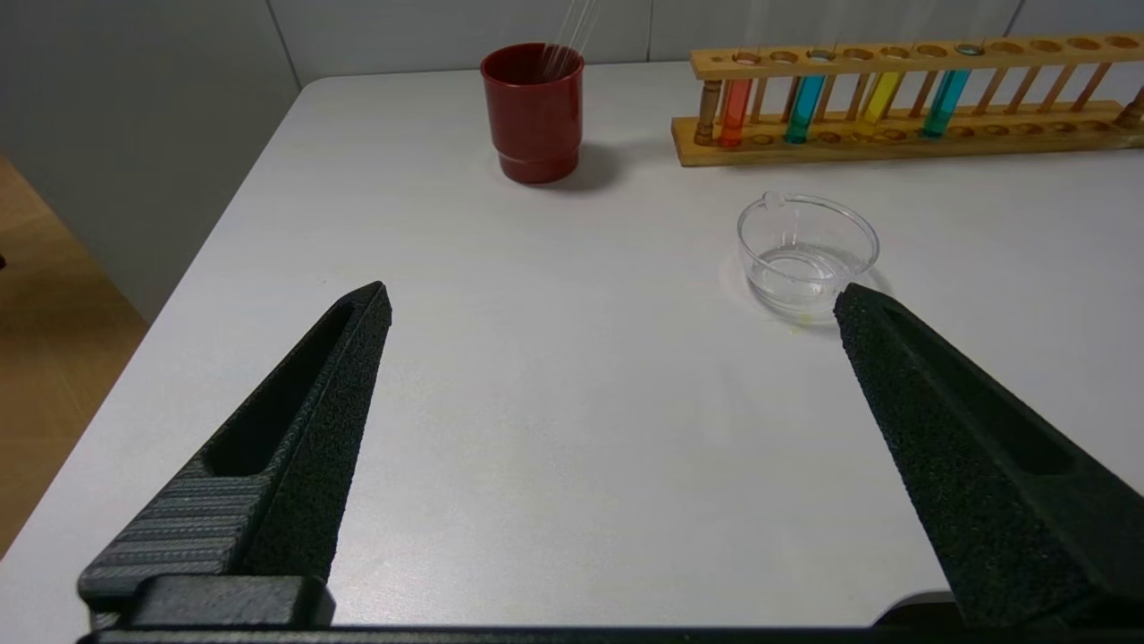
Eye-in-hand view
**To slide the wooden rack at <1047, 126> toward the centre of the photo, which side of it should you push on, left or right?**
right

**Would nudging the camera rightward bring the wooden rack at <1047, 126> closer to the middle of the view?**
yes

